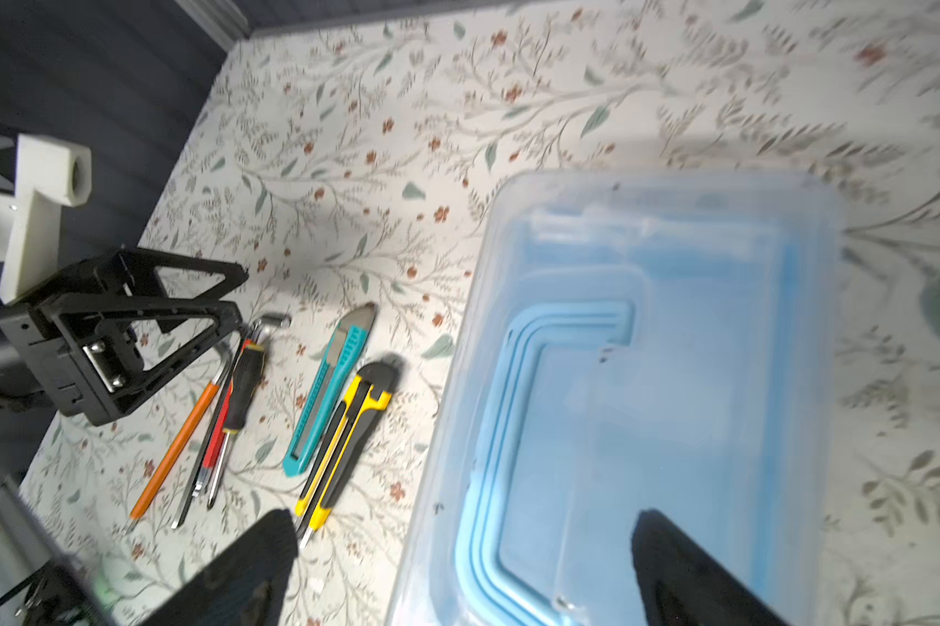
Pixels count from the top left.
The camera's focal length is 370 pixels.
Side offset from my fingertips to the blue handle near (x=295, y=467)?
0.151 m to the left.

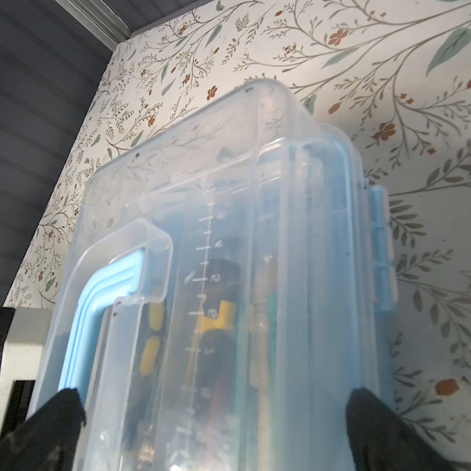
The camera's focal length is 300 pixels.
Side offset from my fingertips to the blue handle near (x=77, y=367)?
0.068 m to the left.

